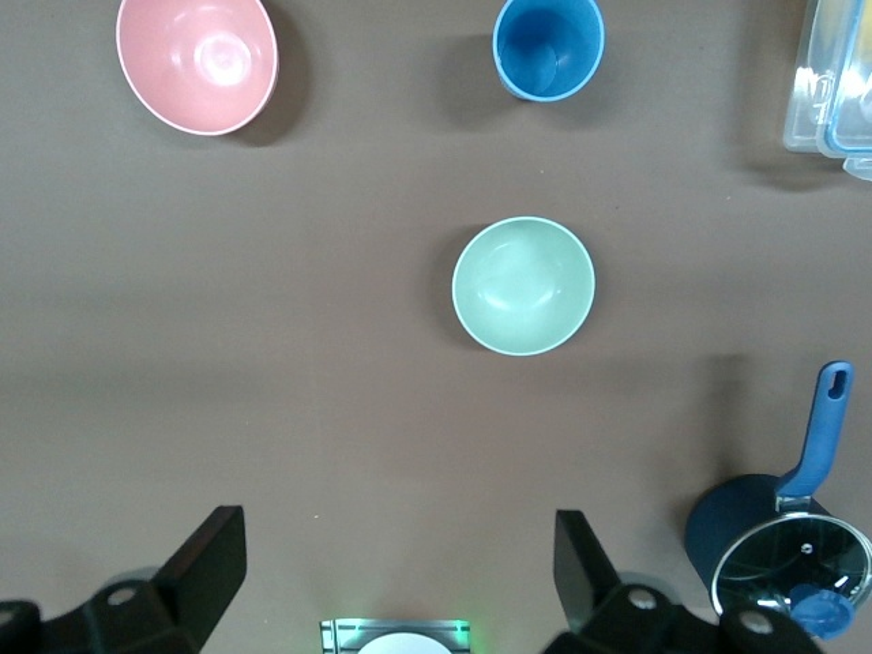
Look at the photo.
Operator: Check whether the green bowl @ (522,285) lies right of the TCP. (yes/no)
Robot: yes
Operator: How far forward until the jaws are level with the green bowl @ (522,285)?
Robot: around 0.394m
